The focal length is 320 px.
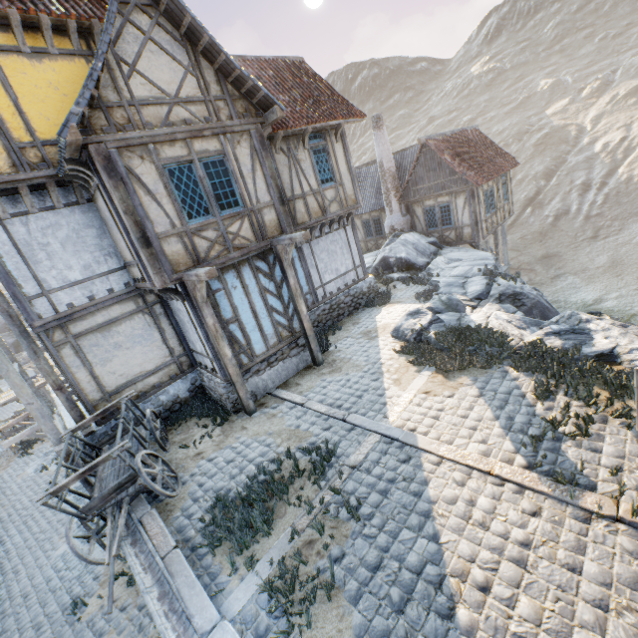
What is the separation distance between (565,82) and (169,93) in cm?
7731

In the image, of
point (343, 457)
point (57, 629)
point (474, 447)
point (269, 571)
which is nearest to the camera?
point (269, 571)

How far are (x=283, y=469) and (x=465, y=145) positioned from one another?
20.4 m

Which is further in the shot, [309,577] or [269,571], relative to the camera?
[269,571]

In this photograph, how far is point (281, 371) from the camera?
9.77 metres

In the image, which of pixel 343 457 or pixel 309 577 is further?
pixel 343 457

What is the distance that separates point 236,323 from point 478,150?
18826 millimetres

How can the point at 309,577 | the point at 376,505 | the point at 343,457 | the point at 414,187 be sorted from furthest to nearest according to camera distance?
the point at 414,187, the point at 343,457, the point at 376,505, the point at 309,577

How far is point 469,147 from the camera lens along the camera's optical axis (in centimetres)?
1888

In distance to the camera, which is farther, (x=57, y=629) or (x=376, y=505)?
(x=57, y=629)

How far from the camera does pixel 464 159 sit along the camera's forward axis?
690 inches

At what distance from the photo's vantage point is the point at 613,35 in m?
59.8

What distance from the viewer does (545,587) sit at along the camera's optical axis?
144 inches

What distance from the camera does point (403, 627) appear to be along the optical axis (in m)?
3.70

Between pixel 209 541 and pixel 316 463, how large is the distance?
2.24 m

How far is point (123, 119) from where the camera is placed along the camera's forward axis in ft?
21.6

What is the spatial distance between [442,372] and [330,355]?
12.3 ft

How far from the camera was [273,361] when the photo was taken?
376 inches

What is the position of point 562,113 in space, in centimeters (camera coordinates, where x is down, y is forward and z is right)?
(-3216, 4984, 3808)

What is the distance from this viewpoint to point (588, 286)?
91.4 feet

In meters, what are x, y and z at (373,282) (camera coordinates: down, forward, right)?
(-1.62, 14.19, 2.42)

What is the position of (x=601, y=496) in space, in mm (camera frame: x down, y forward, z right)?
(2390, 4285, 3796)

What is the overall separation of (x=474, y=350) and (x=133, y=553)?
330 inches
